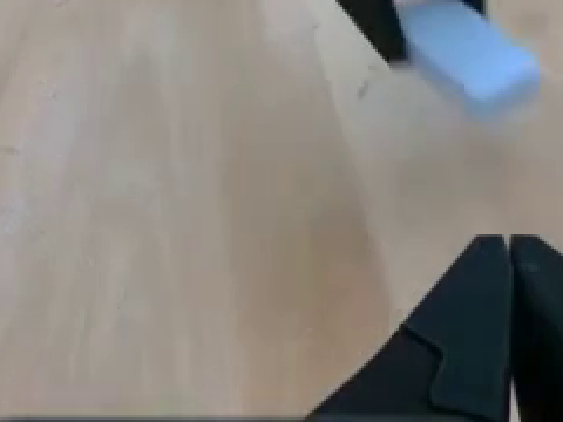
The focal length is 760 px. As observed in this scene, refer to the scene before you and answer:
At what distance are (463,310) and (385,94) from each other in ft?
0.878

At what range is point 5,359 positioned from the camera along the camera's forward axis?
0.815 feet

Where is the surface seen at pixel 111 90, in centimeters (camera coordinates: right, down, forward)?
(-7.3, -5.4, 35.5)

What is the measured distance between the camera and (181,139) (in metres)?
0.324

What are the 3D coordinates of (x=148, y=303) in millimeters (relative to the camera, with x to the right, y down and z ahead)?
(-40, 29, 259)

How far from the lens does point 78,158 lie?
31.9cm

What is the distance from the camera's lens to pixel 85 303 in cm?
26.2

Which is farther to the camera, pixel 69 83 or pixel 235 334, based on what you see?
pixel 69 83

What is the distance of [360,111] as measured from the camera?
0.329 meters

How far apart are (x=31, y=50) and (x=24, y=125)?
0.209ft

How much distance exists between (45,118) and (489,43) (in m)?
0.188

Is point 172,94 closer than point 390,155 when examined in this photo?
No

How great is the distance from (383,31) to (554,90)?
101 millimetres

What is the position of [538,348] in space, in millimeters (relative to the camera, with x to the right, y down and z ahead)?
(28, 15, 81)

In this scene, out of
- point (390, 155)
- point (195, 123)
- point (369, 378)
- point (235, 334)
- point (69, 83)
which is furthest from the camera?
point (69, 83)

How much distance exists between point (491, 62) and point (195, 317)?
0.445 ft

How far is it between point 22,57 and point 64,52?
0.060 ft

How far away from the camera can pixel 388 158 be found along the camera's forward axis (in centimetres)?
30.4

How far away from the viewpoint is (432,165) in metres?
0.299

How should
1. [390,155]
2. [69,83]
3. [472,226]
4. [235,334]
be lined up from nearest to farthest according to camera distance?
[235,334], [472,226], [390,155], [69,83]

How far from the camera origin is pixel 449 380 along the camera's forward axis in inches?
2.53

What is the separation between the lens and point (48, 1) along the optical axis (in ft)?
1.389

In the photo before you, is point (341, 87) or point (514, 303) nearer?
point (514, 303)
